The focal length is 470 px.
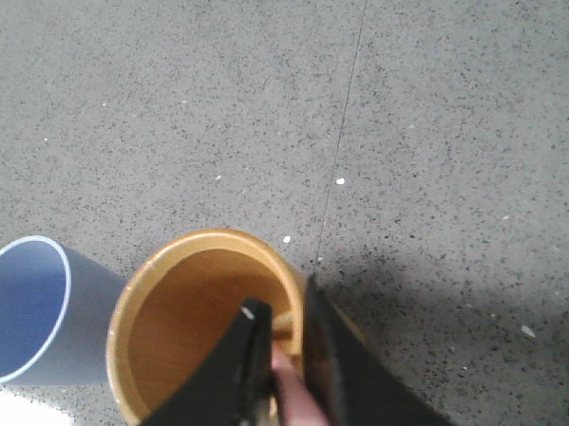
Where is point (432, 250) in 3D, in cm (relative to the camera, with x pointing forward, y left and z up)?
(28.8, -9.0, -2.3)

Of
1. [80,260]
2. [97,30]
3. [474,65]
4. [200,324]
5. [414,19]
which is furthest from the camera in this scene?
[97,30]

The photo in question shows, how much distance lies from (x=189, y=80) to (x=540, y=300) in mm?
332

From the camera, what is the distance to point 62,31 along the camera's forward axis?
0.545m

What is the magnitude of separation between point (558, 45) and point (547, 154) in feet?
0.272

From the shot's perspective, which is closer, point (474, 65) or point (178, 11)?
point (474, 65)

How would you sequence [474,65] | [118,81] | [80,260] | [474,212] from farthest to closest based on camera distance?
[118,81] → [474,65] → [474,212] → [80,260]

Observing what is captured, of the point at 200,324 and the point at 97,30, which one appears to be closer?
the point at 200,324

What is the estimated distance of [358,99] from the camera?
1.161 feet

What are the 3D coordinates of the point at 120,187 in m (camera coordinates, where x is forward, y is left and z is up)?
(0.408, 0.144, 0.022)

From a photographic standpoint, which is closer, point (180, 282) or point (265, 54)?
point (180, 282)

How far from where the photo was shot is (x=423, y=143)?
319 mm

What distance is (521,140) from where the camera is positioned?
0.296 meters

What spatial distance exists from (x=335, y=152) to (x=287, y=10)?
16.3cm

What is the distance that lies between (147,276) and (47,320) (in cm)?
14.8

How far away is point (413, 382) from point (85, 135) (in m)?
0.367

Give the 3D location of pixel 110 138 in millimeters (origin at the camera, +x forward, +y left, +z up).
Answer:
(438, 164, 70)

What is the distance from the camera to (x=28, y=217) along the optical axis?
435mm

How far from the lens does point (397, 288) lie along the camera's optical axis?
0.286m

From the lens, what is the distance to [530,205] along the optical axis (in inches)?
10.96

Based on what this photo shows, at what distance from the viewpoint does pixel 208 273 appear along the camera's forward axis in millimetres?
215

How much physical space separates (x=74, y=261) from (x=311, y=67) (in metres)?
0.238

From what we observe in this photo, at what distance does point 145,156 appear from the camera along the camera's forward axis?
41.2cm
